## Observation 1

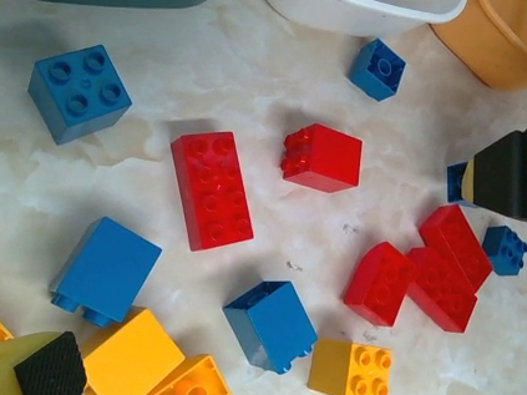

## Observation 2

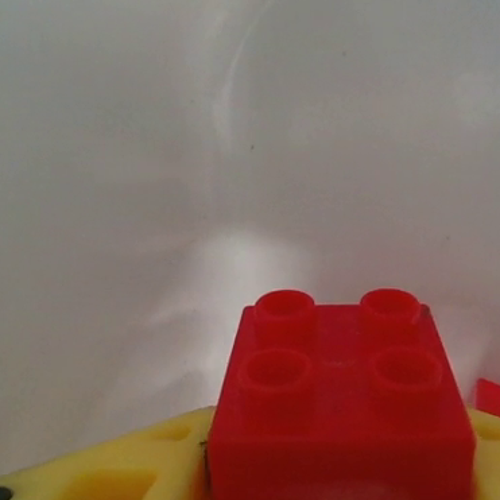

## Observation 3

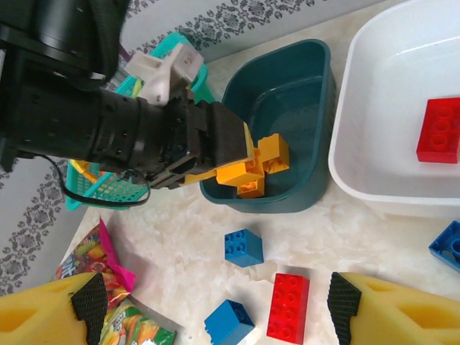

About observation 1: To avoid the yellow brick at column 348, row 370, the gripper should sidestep left.
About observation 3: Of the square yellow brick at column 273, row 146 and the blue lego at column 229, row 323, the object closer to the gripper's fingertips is the blue lego.
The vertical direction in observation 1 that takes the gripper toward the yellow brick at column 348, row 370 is down.
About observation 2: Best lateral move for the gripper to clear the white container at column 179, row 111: right.
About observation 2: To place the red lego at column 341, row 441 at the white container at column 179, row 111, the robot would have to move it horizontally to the left in the image.
